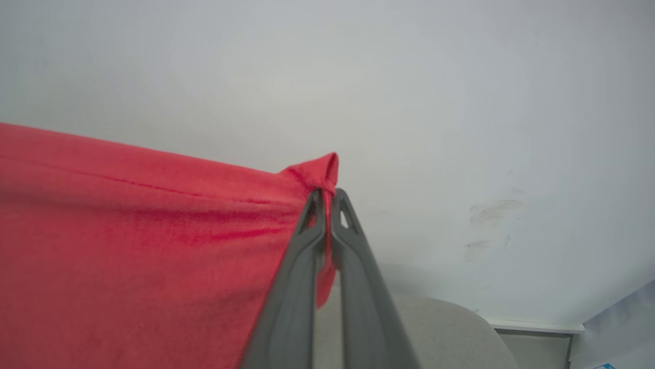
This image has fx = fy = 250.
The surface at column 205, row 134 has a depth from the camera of 38.2 cm.
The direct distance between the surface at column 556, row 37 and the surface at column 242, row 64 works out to 38.8 cm.
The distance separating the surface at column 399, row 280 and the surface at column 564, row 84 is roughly 46.0 cm.
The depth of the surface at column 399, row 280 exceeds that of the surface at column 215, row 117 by 20.3 cm.
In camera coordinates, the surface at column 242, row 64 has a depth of 32.4 cm.
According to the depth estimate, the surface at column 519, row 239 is 47.5 cm from the camera.
